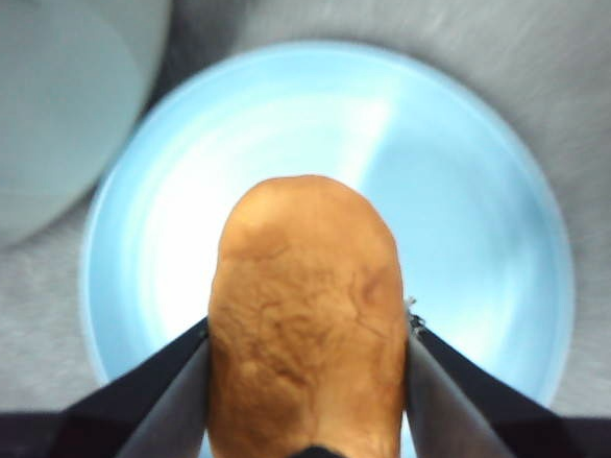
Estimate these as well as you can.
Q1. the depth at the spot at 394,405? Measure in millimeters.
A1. about 105 millimeters

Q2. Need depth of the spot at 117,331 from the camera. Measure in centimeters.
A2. about 22.0 centimeters

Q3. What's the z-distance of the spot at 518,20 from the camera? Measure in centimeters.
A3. about 19.9 centimeters

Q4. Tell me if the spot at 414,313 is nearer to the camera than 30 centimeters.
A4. yes

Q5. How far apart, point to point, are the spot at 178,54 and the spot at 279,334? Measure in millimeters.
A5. about 178 millimeters

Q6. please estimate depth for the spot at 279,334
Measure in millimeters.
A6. about 97 millimeters

